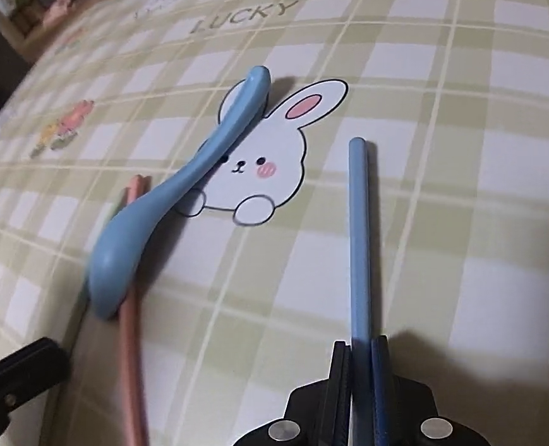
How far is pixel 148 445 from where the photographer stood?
137 mm

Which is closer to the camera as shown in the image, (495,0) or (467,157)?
(467,157)

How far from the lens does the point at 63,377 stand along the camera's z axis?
0.17 meters

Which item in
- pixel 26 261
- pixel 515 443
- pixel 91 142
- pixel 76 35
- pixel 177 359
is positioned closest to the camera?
pixel 515 443

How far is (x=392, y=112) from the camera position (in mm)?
170

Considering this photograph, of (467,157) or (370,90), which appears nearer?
(467,157)

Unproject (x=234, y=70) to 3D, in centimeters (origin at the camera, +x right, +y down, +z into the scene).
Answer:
(-2.9, -9.7, 23.6)

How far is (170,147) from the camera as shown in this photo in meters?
0.22

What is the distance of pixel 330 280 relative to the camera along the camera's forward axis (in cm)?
14.1

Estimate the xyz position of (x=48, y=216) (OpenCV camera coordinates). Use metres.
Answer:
(-0.164, -0.009, 0.247)

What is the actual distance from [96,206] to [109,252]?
0.228ft

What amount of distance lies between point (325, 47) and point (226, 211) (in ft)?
0.38

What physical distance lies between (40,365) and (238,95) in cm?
16.9

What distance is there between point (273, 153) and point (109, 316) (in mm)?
111

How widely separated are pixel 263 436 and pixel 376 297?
72mm

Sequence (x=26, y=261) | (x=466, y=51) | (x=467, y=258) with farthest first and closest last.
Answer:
(x=26, y=261) → (x=466, y=51) → (x=467, y=258)

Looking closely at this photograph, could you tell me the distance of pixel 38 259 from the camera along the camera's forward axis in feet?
0.75

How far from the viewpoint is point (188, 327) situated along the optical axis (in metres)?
0.16

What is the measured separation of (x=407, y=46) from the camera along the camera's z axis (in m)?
0.19

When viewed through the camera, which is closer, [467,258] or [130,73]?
[467,258]

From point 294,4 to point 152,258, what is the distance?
0.669ft

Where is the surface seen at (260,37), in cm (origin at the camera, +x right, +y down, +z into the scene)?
(-1.5, -12.6, 24.7)

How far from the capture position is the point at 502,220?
12.6cm
